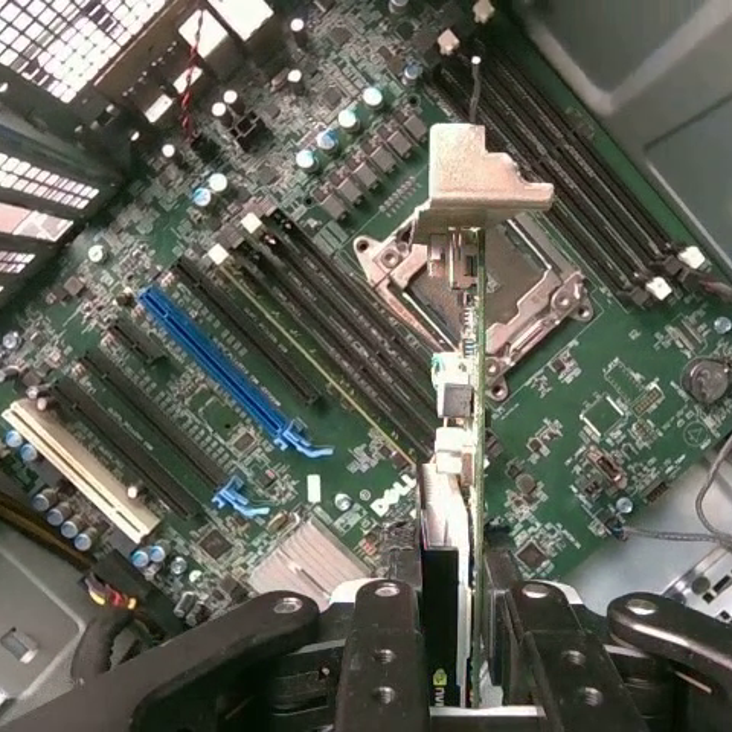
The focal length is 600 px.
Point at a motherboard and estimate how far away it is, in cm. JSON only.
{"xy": [206, 392], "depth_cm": 28.8}
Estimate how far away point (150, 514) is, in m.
0.29
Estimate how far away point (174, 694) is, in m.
0.08
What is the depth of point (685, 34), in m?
0.20
